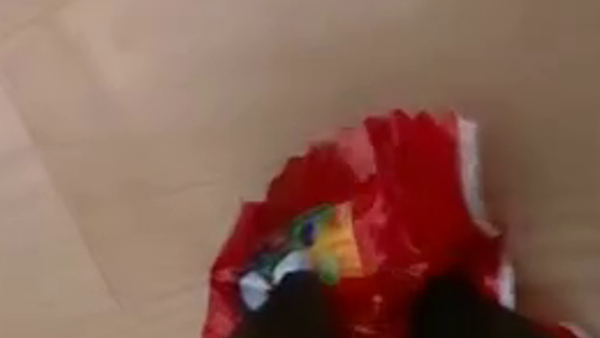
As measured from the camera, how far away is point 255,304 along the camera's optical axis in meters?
0.091

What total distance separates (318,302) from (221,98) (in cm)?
2.7

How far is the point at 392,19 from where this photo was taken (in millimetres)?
75

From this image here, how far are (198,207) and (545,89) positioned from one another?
0.044 metres

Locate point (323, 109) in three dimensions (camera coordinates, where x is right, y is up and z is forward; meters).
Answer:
(0.003, 0.006, 0.083)

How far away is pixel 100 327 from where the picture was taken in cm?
10.5

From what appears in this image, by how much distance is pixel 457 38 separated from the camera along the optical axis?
74 millimetres

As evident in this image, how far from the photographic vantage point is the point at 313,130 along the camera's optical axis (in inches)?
3.31

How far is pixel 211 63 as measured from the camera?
8.4cm

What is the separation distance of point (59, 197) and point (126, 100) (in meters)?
0.019

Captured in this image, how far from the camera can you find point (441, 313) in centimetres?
9.0

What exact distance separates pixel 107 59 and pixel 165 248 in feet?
0.083

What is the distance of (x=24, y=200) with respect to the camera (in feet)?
0.330

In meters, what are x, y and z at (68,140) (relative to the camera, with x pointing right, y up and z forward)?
(-0.029, 0.004, 0.094)

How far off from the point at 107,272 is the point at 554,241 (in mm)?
57

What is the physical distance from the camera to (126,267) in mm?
99

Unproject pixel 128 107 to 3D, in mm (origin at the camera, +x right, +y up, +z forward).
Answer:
(-20, 7, 89)
